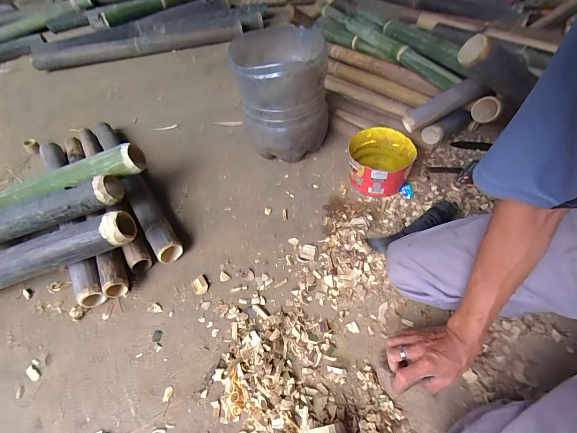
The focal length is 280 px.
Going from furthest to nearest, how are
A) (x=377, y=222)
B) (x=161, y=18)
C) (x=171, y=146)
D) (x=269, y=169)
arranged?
1. (x=161, y=18)
2. (x=171, y=146)
3. (x=269, y=169)
4. (x=377, y=222)

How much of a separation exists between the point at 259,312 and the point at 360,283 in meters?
0.21

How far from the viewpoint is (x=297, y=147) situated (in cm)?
70.9

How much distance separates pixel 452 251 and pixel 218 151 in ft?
2.22

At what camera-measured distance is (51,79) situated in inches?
48.80

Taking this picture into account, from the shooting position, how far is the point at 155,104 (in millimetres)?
1066

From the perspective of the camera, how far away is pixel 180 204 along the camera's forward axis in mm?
739

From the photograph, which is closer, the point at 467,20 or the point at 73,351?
the point at 73,351

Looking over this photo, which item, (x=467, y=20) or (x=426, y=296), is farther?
(x=467, y=20)

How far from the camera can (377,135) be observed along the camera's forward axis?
2.299 ft

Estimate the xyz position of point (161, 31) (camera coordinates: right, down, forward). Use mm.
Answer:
(-609, -882, 1330)

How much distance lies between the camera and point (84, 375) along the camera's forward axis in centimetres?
50.0

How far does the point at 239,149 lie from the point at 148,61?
80.8 centimetres

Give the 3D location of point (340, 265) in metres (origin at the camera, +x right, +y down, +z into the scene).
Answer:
(0.110, 0.104, 0.592)

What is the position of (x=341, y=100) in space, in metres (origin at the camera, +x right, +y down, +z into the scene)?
(0.168, -0.370, 0.886)

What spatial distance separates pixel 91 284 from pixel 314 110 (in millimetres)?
609

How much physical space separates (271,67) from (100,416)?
27.66 inches

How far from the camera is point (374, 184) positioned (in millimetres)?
657

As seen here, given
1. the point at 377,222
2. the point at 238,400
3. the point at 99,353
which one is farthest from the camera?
the point at 377,222

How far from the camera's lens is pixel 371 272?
1.890 feet

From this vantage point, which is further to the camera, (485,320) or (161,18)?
(161,18)

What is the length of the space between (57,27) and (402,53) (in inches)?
75.71

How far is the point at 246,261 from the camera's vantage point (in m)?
0.62
